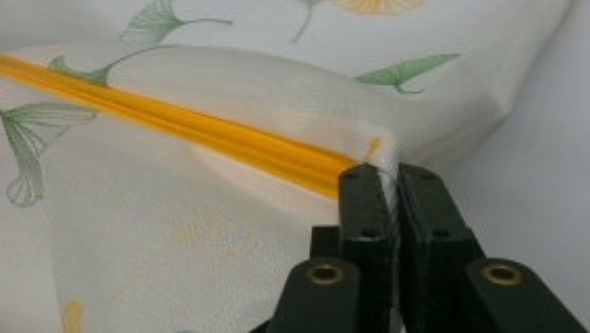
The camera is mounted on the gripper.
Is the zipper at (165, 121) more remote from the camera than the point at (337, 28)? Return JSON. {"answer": false}
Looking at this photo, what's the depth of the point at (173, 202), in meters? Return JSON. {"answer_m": 0.17}
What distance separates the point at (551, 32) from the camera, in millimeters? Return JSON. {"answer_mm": 201}
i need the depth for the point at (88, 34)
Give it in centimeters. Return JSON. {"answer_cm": 26}
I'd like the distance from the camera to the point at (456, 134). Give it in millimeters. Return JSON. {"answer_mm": 162}
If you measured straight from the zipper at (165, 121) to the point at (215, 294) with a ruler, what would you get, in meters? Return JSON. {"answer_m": 0.07}
